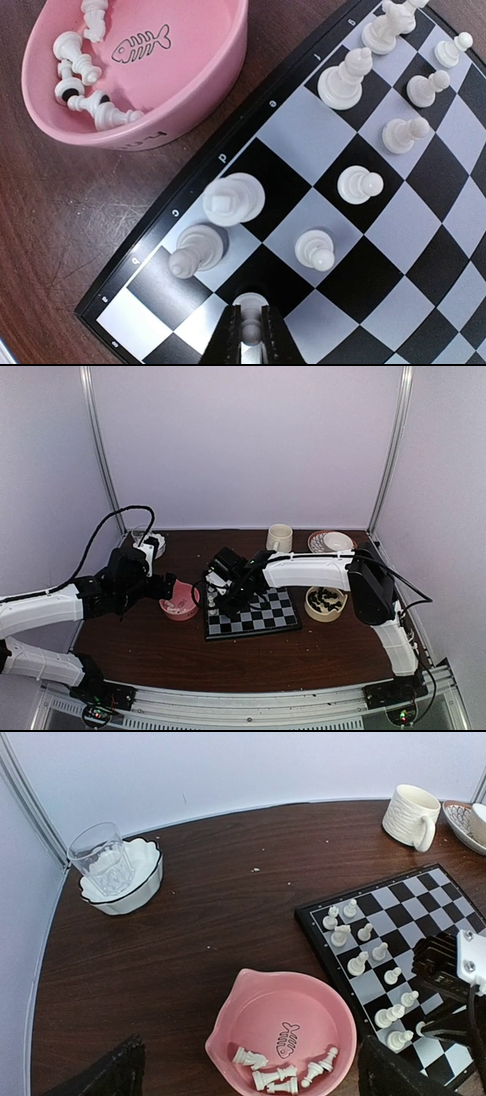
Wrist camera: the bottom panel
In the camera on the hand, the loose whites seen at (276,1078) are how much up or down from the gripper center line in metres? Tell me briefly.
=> Looks like 0.125m down.
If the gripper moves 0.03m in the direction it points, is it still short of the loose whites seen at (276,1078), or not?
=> yes
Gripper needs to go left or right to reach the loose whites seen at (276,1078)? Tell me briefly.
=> Going by the photo, right.
